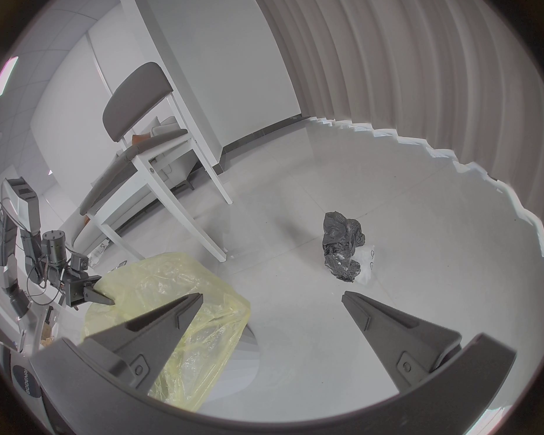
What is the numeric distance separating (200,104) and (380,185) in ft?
6.57

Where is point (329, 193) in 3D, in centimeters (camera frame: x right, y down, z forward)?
(23.1, -9.7, 58.6)

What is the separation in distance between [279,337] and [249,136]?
2.05 meters

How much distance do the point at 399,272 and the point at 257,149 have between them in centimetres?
145.1

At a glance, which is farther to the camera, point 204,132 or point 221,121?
point 221,121

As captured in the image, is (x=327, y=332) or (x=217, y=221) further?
(x=217, y=221)

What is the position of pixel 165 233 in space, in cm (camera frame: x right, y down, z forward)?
(-71.5, 10.6, 88.7)

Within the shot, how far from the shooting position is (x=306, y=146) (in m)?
1.05

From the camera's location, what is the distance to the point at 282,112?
1.73 m

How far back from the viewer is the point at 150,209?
1.51 m

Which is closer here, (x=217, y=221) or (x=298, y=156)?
(x=217, y=221)

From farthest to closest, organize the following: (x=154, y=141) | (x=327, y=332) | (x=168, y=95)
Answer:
(x=168, y=95)
(x=154, y=141)
(x=327, y=332)

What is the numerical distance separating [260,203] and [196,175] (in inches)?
52.60

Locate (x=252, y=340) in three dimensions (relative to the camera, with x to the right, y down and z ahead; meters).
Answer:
(-0.045, 0.290, 0.295)

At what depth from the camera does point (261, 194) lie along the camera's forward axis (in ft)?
2.53

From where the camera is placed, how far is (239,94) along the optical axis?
1.50 m

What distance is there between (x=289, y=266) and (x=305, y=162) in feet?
2.17

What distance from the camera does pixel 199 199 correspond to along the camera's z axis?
1051 millimetres

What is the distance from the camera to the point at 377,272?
0.32 metres

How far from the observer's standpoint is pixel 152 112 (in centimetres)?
132.4

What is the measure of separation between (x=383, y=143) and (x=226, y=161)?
1403 millimetres

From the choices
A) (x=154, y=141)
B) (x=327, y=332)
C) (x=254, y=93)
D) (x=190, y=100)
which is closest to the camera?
(x=327, y=332)

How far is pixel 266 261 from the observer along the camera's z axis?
18.33 inches
